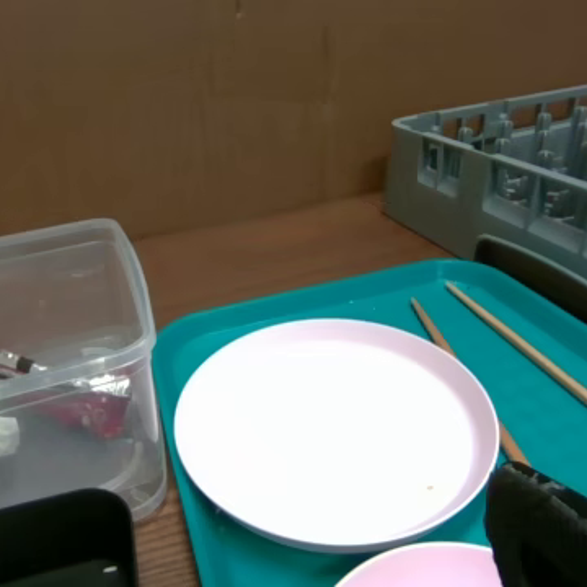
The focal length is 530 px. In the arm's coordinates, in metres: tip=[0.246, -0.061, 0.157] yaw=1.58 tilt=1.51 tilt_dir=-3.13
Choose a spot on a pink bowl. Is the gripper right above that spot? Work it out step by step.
Pink bowl: pixel (428, 563)
Spot straight below the gripper: below the picture
Gap right in the picture ~ 0.065 m
Gap up in the picture ~ 0.058 m
Picture right, in the arm's axes = (cos(yaw), sin(yaw)) = (cos(1.58), sin(1.58)) = (-0.009, 1.000)
Picture up, in the arm's axes = (-sin(yaw), cos(yaw)) = (-1.000, -0.009)
Move = gap right * picture right + gap up * picture up = 0.065 * (-0.009, 1.000) + 0.058 * (-1.000, -0.009) = (-0.059, 0.064) m
Goal = tip + move = (0.246, -0.061) + (-0.059, 0.064) = (0.187, 0.003) m
Distance to move = sqrt((-0.059)**2 + 0.064**2) = 0.087 m
Lined up (within 0.02 m)? 0.087 >= 0.02, so no
